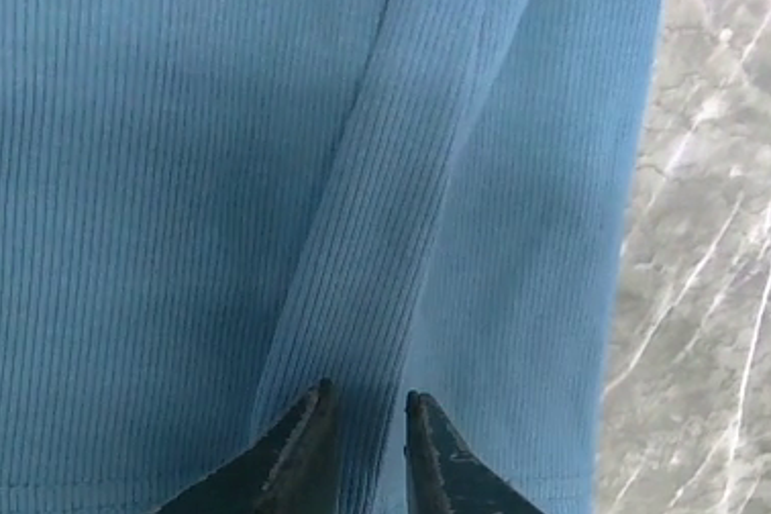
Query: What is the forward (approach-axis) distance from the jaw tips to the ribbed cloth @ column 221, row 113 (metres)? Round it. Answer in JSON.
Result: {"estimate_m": 0.04}
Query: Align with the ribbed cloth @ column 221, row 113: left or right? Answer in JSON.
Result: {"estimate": "left"}
